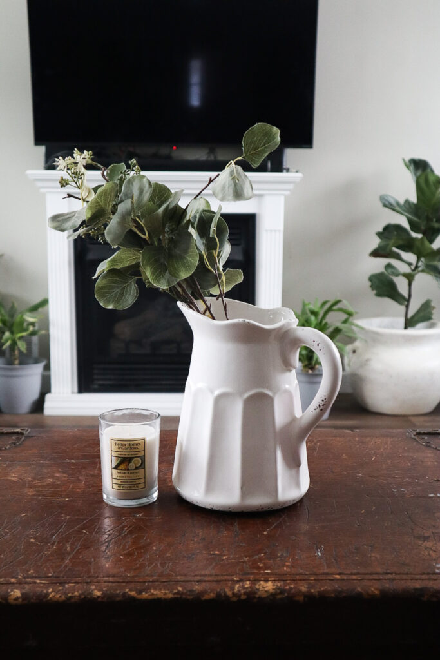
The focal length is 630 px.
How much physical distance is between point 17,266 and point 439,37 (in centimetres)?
225

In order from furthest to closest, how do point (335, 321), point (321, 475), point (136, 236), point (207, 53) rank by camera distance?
point (335, 321) > point (207, 53) > point (321, 475) > point (136, 236)

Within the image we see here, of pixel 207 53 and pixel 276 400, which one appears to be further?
pixel 207 53

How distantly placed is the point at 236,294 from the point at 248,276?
0.31 ft

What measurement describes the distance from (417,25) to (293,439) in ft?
9.08

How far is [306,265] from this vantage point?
307 cm

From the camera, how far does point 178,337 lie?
9.20 ft

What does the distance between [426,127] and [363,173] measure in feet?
1.19

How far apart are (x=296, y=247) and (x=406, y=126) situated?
0.77 m

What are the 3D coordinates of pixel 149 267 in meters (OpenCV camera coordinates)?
(-0.08, -0.07, 0.70)

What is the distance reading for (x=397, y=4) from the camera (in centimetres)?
288

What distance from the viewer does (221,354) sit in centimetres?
74

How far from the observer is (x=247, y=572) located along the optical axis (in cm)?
61

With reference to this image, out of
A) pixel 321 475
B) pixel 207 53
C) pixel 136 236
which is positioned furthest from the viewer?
pixel 207 53

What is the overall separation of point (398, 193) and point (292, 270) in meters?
0.63

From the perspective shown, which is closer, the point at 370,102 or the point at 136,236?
the point at 136,236

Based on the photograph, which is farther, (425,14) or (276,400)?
(425,14)

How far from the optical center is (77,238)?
8.51 ft

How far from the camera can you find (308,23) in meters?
2.63

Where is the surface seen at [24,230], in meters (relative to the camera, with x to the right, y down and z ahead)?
(-0.92, -0.47, 2.96)

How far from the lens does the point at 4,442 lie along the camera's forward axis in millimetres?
1011

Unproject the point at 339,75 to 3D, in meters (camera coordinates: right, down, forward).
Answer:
(0.55, -1.18, 2.92)

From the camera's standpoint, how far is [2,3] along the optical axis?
2805mm
